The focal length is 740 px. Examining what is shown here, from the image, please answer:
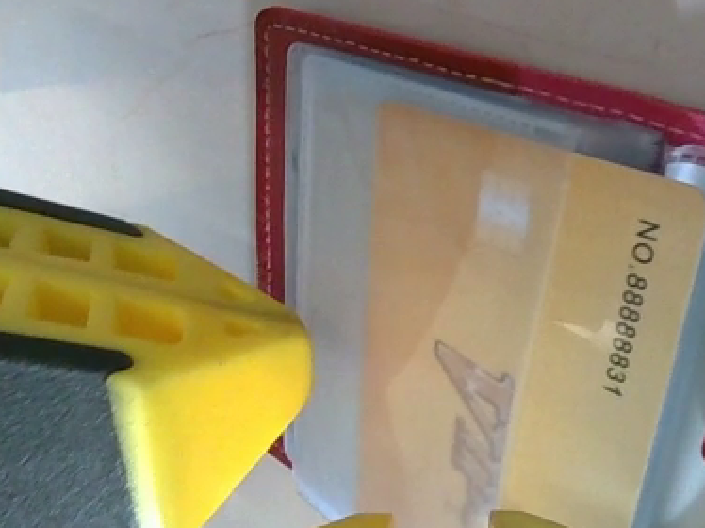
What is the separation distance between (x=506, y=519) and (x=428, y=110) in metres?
0.059

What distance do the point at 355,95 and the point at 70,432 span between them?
2.58 inches

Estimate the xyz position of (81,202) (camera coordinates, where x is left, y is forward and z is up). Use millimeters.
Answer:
(87, 250, 20)

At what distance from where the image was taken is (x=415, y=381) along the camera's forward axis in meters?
0.126

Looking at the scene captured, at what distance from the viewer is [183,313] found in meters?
0.118

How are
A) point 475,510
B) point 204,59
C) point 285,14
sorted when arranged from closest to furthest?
point 475,510, point 285,14, point 204,59

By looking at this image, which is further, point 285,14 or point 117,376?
point 285,14

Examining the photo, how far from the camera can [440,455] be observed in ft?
0.413

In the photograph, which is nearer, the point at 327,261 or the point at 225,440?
the point at 225,440

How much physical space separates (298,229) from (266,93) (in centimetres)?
2.9

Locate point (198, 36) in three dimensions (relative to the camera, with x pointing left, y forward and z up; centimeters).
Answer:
(3.4, 17.2, 5.1)

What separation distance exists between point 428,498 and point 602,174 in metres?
0.069

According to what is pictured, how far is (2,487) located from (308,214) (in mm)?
66

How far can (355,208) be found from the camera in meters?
0.127

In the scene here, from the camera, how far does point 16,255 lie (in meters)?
0.118

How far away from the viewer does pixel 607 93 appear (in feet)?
0.315

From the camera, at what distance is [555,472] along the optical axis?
0.353 ft

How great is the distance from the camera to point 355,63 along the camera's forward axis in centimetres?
12.4

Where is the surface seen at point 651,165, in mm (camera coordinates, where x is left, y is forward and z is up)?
(-38, 91, 13)

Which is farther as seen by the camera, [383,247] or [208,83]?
[208,83]

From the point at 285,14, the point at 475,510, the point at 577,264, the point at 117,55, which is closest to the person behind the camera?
the point at 577,264

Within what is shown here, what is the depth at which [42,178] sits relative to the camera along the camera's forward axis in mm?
273
